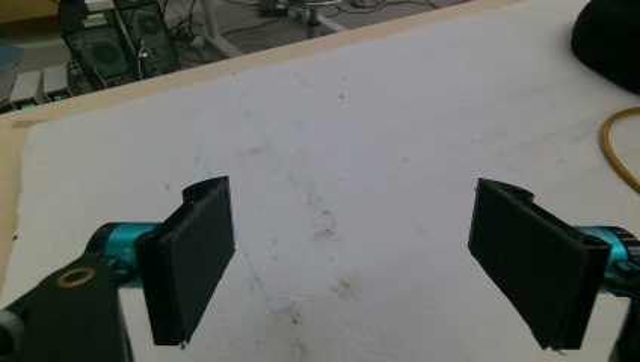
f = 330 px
1. Range to the surface at [267, 61]?
approx. 39.6 centimeters
2. Compare the depth of the surface at [326, 24] and the surface at [375, 101]. Which is farther?
the surface at [326, 24]
3. Estimate the extra distance from the camera to the surface at [521, 64] compared with the surface at [390, 222].
approx. 14.3 centimeters
4. what is distance of the surface at [381, 116] to the camera
approx. 30.6 centimeters
5. So how far away from us is the surface at [406, 116] in this picture?
approx. 30.6 centimeters
